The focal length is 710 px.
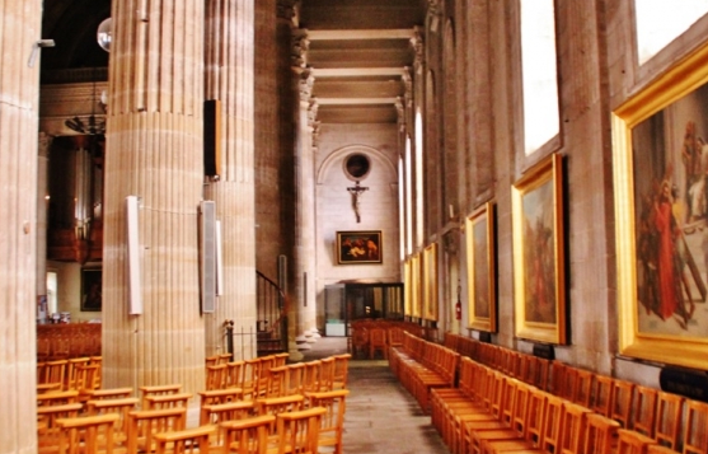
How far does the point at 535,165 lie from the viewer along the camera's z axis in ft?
32.5

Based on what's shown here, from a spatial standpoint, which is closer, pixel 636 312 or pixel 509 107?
pixel 636 312

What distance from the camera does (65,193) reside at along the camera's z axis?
86.6 feet

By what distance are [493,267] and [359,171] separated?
25.9 meters

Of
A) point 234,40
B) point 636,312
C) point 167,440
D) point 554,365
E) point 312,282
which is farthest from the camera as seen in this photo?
point 312,282

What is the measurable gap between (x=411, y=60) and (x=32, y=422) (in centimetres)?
2905

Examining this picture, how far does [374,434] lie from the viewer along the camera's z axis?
901 cm

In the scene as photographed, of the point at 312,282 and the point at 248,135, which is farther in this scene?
the point at 312,282

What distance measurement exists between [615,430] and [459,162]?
43.7 feet

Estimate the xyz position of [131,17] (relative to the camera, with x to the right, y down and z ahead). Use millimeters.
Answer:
(-2456, -2318, 8019)

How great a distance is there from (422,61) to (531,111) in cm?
1552

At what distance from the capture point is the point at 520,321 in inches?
421

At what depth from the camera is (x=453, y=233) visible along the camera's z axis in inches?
706

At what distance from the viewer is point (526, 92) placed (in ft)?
36.1

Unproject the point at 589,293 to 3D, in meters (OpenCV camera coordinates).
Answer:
(2.67, 0.75, 7.90)

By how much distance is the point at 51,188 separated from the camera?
26070 millimetres

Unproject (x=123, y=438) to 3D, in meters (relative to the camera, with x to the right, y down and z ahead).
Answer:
(-2.05, 1.88, 6.33)

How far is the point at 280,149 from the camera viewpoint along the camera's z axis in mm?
21490

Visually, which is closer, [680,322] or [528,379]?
[680,322]

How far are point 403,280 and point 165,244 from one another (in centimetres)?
2709

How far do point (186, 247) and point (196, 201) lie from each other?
1.89ft

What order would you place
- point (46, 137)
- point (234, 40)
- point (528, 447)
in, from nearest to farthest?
point (528, 447), point (234, 40), point (46, 137)

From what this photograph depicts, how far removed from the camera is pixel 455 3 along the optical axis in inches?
722
